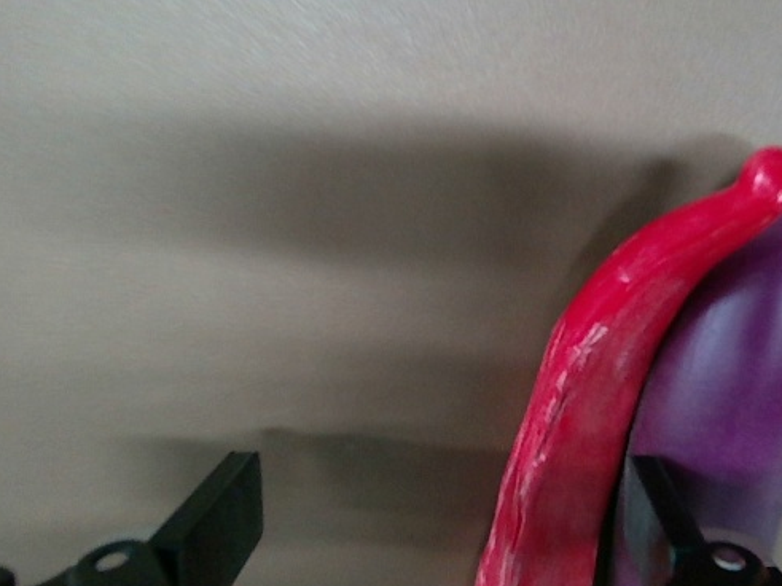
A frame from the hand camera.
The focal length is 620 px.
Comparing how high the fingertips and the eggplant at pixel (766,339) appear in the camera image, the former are lower.
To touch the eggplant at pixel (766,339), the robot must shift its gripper 7.0 cm to the right, 4.3 cm up and 3.1 cm back.
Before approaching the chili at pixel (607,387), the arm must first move 3.8 cm to the right and 2.9 cm up.
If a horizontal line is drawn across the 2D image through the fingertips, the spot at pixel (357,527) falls below it.
